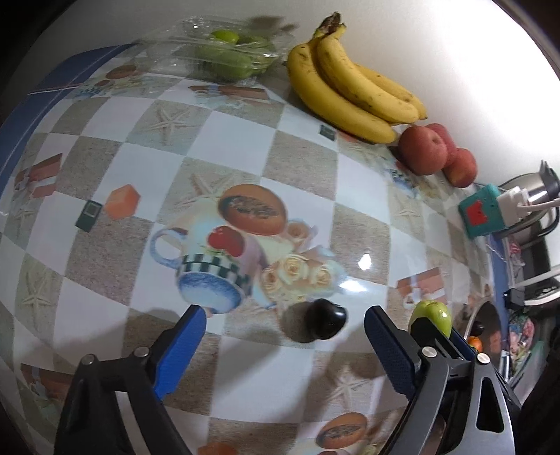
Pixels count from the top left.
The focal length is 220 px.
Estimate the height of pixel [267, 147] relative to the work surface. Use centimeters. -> 0.0 cm
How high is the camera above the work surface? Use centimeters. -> 14.5 cm
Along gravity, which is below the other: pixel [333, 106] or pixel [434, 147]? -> pixel [333, 106]
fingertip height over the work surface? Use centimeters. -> 1.7 cm
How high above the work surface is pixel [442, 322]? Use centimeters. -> 5.9 cm
